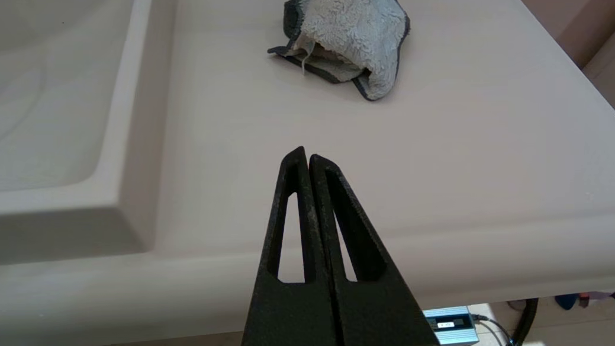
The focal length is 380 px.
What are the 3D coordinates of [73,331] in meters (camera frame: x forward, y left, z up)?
(0.218, 0.144, -0.097)

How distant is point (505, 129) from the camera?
1.023ft

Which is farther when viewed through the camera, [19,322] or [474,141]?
[474,141]

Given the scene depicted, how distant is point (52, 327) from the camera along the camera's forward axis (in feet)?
0.700

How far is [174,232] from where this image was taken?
240mm

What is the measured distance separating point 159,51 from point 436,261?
26.1 cm

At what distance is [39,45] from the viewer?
0.392 metres

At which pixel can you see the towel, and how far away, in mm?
(347, 24), 290 mm

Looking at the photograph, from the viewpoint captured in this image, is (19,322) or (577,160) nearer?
(19,322)

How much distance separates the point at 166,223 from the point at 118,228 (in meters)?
0.039

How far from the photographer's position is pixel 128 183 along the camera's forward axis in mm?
206

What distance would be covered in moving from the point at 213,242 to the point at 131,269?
0.052 m

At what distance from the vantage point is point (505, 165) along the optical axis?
29.2cm

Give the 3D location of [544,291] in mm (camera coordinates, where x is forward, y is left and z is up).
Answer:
(277, -167, -84)

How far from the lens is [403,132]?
30.2 centimetres

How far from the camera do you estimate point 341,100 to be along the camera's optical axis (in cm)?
31.6

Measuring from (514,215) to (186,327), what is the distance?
0.764ft

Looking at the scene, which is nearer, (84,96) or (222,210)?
(222,210)
